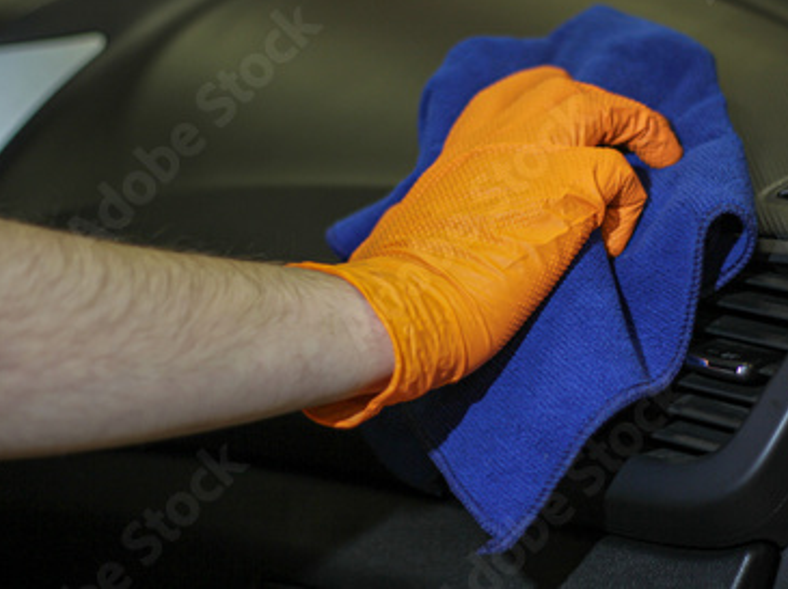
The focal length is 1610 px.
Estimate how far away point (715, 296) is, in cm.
85.1
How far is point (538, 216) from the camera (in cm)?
78.9
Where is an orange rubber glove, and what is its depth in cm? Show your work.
Position in the image: (499, 227)
Opposite edges: (318, 421), (616, 98)
Span in pixels = sqrt((616 - 318)^2 + (421 - 98)^2) = 439 px
True span: about 21.8 cm
Depth = focal length * true span / span in pixels = 1610 * 21.8 / 439 = 79.9 cm
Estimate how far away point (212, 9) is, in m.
1.178
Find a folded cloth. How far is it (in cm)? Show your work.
Position in the image: (596, 296)
Opposite edges: (484, 551), (670, 29)
Span in pixels = sqrt((670 - 484)^2 + (551 - 29)^2) = 554 px
True span: about 27.7 cm
Depth = focal length * true span / span in pixels = 1610 * 27.7 / 554 = 80.5 cm
